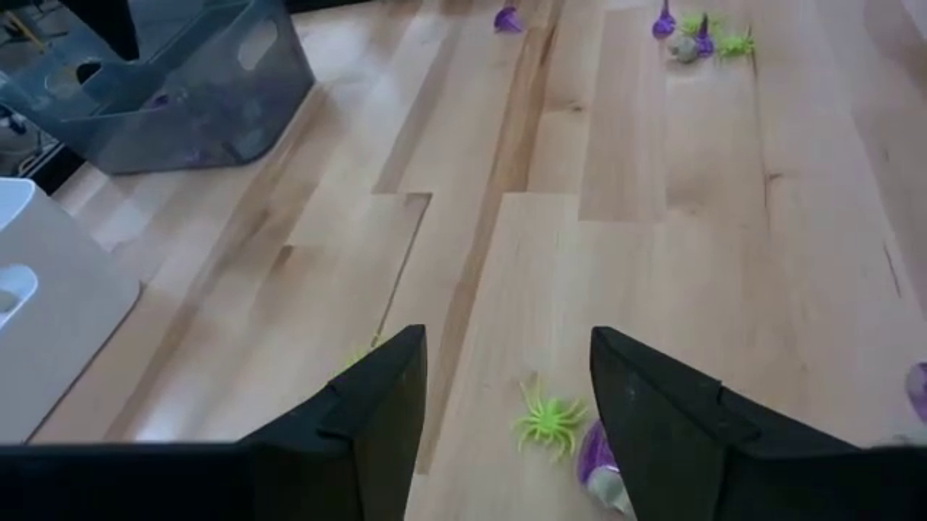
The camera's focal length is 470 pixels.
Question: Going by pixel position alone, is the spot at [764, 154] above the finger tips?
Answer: Yes

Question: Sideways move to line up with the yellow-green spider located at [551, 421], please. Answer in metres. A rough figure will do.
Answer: Right by 0.02 m

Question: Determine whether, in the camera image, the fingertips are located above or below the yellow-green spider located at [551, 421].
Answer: Above

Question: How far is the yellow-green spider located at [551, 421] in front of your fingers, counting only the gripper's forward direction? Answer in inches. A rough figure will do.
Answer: Approx. 2 in

